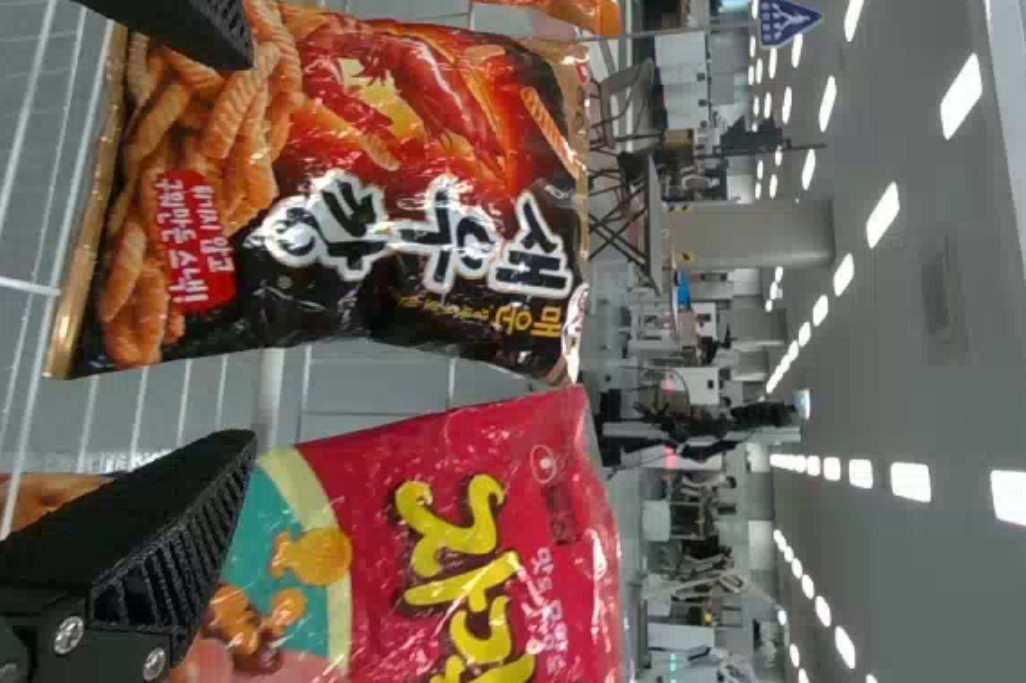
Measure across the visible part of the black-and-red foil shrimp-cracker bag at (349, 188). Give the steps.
Real span ≈ 19.7 cm
Edge pixels: (94, 186), (586, 190)
Span in pixels = √((586 - 94)² + (190 - 186)²) = 492 px
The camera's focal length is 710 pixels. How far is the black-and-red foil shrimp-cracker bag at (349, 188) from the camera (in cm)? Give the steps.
Depth = focal length · real span / span in pixels = 710 · 19.7 / 492 = 28.4 cm
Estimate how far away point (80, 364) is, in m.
0.240
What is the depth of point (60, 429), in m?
0.254
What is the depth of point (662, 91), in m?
6.453
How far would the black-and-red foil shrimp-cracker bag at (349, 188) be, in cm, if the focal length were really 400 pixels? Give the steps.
Depth = focal length · real span / span in pixels = 400 · 19.7 / 492 = 16.0 cm
